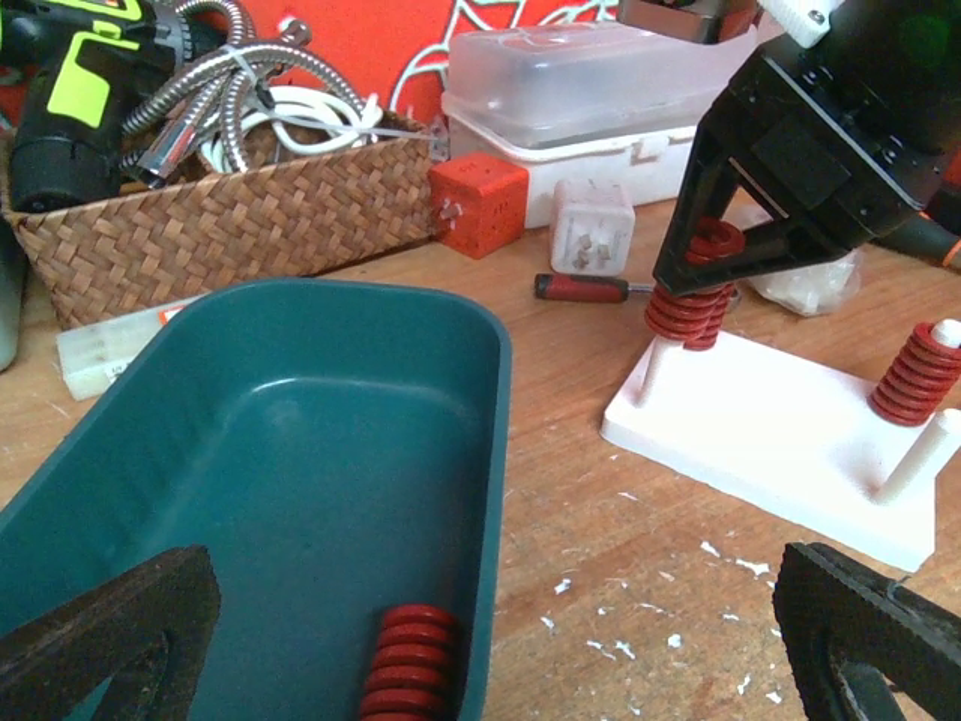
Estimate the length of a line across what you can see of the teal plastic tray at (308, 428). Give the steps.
Real span ≈ 16.3 cm
Edges: (26, 486), (500, 514)
Span in pixels = √((500 − 26)² + (514 − 486)²) = 475 px
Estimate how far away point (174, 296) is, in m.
0.369
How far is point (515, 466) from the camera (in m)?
0.304
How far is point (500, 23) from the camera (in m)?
0.581
